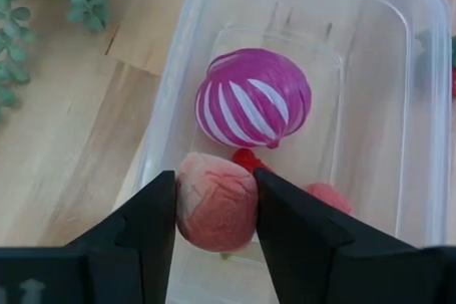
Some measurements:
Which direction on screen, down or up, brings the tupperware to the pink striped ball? down
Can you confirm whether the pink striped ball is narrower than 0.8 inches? no
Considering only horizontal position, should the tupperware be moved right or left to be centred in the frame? left
